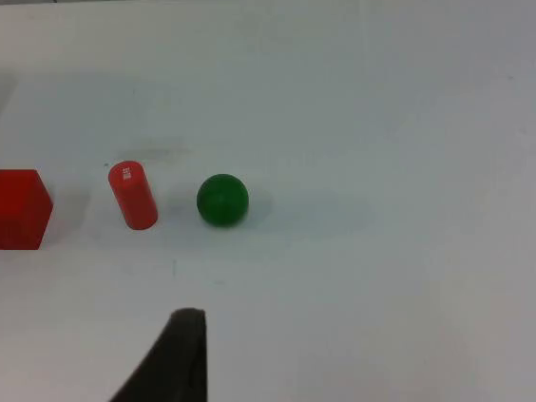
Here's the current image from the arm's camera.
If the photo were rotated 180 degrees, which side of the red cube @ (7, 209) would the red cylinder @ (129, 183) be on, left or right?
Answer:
left
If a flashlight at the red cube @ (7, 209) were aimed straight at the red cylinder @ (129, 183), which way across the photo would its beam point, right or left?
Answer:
right
